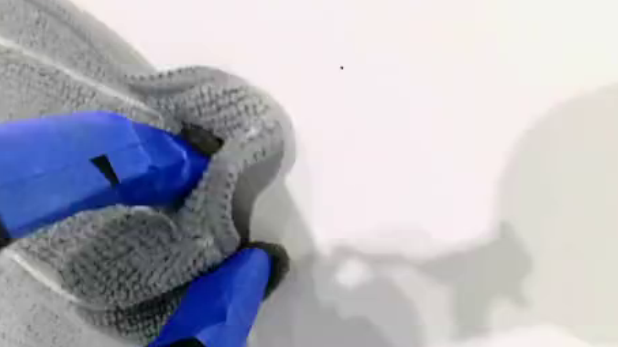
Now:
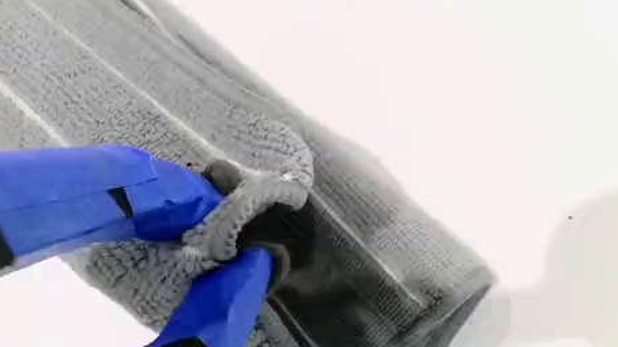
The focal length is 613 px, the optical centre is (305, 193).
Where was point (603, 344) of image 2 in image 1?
out of view
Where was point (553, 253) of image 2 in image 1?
out of view
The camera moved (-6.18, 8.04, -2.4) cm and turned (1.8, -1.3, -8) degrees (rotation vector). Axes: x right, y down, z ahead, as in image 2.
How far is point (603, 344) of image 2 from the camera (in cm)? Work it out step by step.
In image 1: out of view, so can't triangulate
Estimated depth ≈ 18.6 cm
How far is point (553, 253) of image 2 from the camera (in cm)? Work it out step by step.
In image 1: out of view, so can't triangulate
Estimated depth ≈ 18.6 cm
